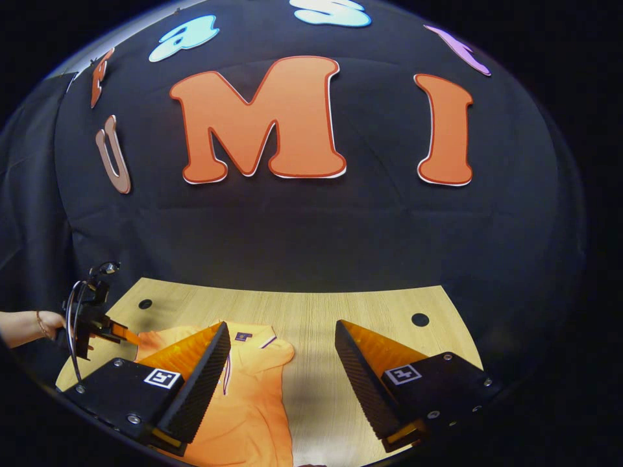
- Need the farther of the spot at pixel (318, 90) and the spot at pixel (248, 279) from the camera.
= spot at pixel (248, 279)
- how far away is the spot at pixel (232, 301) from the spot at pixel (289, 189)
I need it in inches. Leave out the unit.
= 16.1
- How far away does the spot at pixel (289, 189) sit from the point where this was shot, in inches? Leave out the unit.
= 16.5
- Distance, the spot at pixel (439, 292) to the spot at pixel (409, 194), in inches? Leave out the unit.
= 15.8
